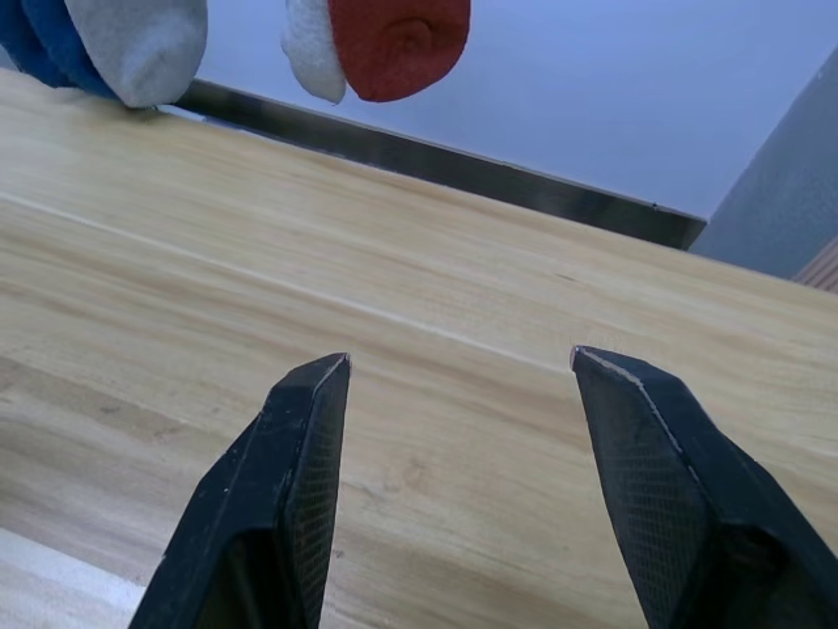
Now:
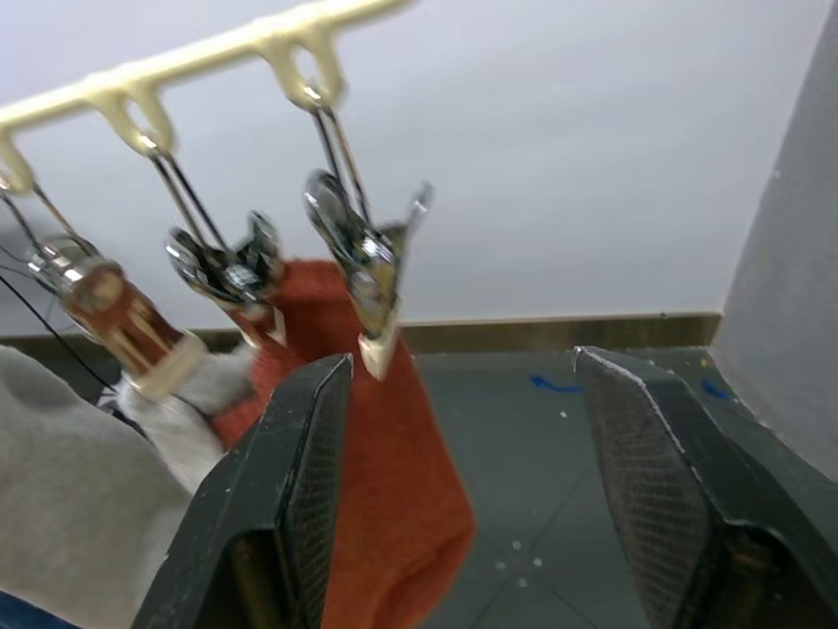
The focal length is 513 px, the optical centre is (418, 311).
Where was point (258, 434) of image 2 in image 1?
on the gripper
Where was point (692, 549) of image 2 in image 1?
on the gripper
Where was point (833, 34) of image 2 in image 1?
out of view
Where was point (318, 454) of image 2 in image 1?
on the gripper
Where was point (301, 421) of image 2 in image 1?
on the gripper
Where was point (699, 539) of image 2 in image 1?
on the gripper
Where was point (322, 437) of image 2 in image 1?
on the gripper
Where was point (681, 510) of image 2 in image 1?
on the gripper
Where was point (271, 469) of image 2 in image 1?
on the gripper
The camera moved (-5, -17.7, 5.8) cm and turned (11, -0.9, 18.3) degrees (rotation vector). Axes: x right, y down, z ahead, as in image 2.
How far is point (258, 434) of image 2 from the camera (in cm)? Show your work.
Same point in image 1: it moves with the camera, so can't triangulate
Estimated depth: about 7.0 cm
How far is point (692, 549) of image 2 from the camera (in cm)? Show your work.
Same point in image 1: it moves with the camera, so can't triangulate
Estimated depth: about 6.3 cm
